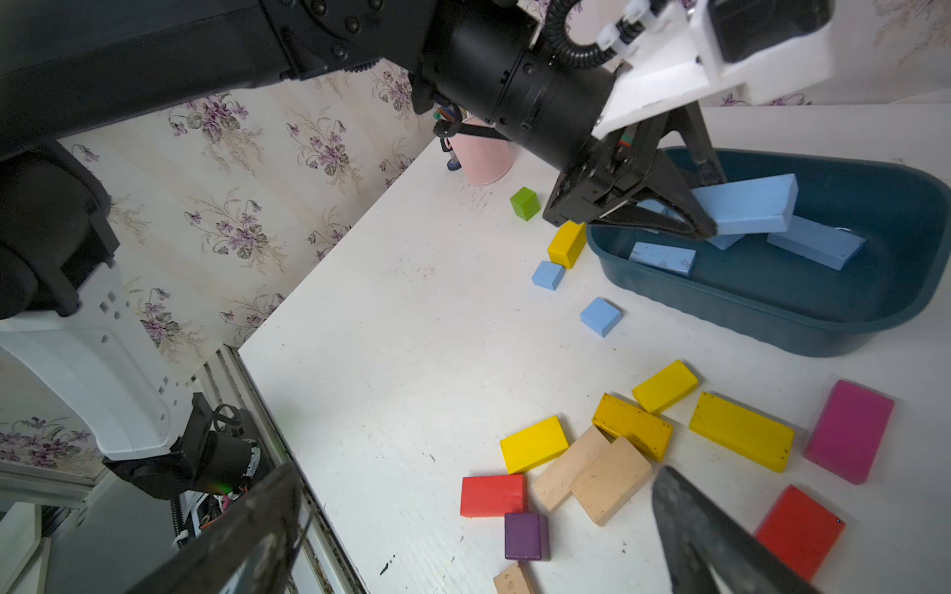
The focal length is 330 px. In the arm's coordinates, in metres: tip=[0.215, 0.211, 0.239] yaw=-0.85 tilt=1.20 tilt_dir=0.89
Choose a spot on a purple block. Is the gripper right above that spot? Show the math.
Purple block: pixel (526, 526)
Going straight down, the gripper lands at: (597, 556)
Offset right in the picture ≈ -0.047 m
Offset up in the picture ≈ 0.017 m
Picture right, in the arm's axes = (cos(yaw), sin(yaw)) = (cos(-0.85), sin(-0.85)) = (0.660, -0.751)
Picture up, in the arm's axes = (-sin(yaw), cos(yaw)) = (0.751, 0.660)
Move = offset right * picture right + offset up * picture up = -0.047 * (0.660, -0.751) + 0.017 * (0.751, 0.660) = (-0.018, 0.047) m
Target = tip + move = (0.215, 0.211) + (-0.018, 0.047) = (0.197, 0.258) m
Length of the move = sqrt((-0.018)^2 + 0.047^2) = 0.050 m
Lined up (within 0.02 m)? 0.050 >= 0.02, so no
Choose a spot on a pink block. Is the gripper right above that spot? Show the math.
Pink block: pixel (850, 429)
Going straight down, the gripper lands at: (597, 556)
Offset right in the picture ≈ 0.187 m
Offset up in the picture ≈ 0.063 m
Picture right, in the arm's axes = (cos(yaw), sin(yaw)) = (cos(-0.85), sin(-0.85)) = (0.660, -0.751)
Picture up, in the arm's axes = (-sin(yaw), cos(yaw)) = (0.751, 0.660)
Move = offset right * picture right + offset up * picture up = 0.187 * (0.660, -0.751) + 0.063 * (0.751, 0.660) = (0.171, -0.099) m
Target = tip + move = (0.215, 0.211) + (0.171, -0.099) = (0.386, 0.112) m
Length of the move = sqrt(0.171^2 + (-0.099)^2) = 0.198 m
Lined up (within 0.02 m)? 0.198 >= 0.02, so no
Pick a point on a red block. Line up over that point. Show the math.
Red block: pixel (800, 528)
Going straight down, the gripper lands at: (597, 556)
Offset right in the picture ≈ 0.133 m
Offset up in the picture ≈ 0.011 m
Picture right, in the arm's axes = (cos(yaw), sin(yaw)) = (cos(-0.85), sin(-0.85)) = (0.660, -0.751)
Picture up, in the arm's axes = (-sin(yaw), cos(yaw)) = (0.751, 0.660)
Move = offset right * picture right + offset up * picture up = 0.133 * (0.660, -0.751) + 0.011 * (0.751, 0.660) = (0.096, -0.093) m
Target = tip + move = (0.215, 0.211) + (0.096, -0.093) = (0.311, 0.118) m
Length of the move = sqrt(0.096^2 + (-0.093)^2) = 0.134 m
Lined up already (within 0.02 m)? 0.134 >= 0.02, so no
